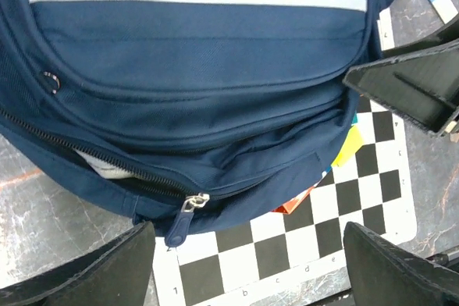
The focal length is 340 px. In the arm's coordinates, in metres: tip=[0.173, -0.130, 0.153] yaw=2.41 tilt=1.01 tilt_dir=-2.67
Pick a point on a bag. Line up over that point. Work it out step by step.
Bag: at (176, 104)
Where the gripper would land: (190, 221)
Offset right in the picture: about -0.014 m
Offset up in the picture: about 0.069 m
Picture right, in the arm's axes = (cos(yaw), sin(yaw)) = (cos(2.41), sin(2.41)) = (-0.744, 0.668)
Picture up, in the arm's axes = (-sin(yaw), cos(yaw)) = (-0.668, -0.744)
Move = offset right * picture right + offset up * picture up = -0.014 * (-0.744, 0.668) + 0.069 * (-0.668, -0.744) = (-0.036, -0.061) m
New position = tip + move = (0.173, -0.130) + (-0.036, -0.061) = (0.137, -0.191) m
Length of the move = sqrt((-0.036)^2 + (-0.061)^2) = 0.071 m
Lined up already (within 0.02 m)? 0.071 >= 0.02, so no
